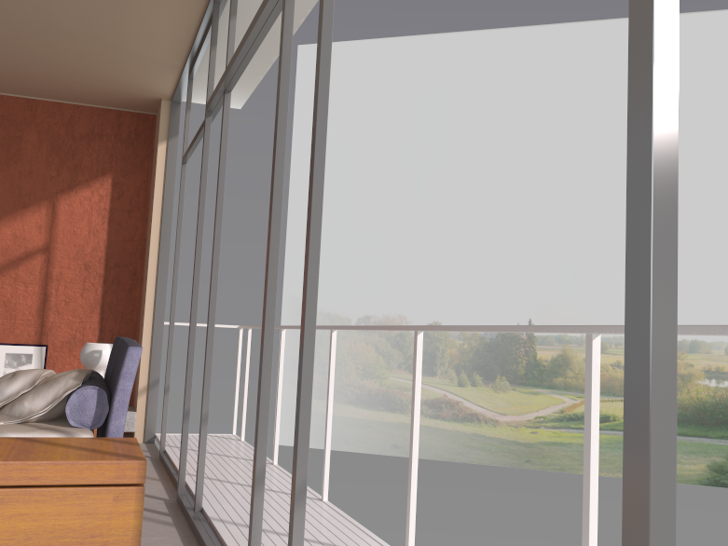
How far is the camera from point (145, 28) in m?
5.94

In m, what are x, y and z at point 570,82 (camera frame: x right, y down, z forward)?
(5.90, -5.46, 23.33)

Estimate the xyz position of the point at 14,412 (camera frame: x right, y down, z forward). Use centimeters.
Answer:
(-156, 62, 378)

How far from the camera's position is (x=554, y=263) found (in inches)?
907

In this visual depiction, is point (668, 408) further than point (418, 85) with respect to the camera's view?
No

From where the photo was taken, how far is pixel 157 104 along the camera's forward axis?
7966 mm

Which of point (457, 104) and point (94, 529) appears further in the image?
point (457, 104)

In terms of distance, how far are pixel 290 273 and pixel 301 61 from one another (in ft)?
22.5

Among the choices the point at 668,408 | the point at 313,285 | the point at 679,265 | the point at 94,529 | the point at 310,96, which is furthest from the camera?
the point at 310,96

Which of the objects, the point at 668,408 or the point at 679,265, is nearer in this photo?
the point at 668,408

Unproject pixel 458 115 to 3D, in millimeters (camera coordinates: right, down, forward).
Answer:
(2812, -4717, 24453)

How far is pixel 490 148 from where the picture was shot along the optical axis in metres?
24.0

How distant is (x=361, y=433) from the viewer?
80.9 feet

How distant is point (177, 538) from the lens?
415 cm

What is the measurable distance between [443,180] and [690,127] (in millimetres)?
7028

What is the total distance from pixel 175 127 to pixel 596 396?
615 cm

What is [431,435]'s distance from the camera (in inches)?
940

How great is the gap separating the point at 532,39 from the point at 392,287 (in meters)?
8.38

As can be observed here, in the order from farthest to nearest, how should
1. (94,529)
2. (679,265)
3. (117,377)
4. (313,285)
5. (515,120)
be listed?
(515,120)
(679,265)
(117,377)
(94,529)
(313,285)

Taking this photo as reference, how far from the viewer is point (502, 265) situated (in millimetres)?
23571

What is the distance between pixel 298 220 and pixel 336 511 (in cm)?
2179

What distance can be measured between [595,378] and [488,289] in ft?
70.5

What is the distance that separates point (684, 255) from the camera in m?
21.8
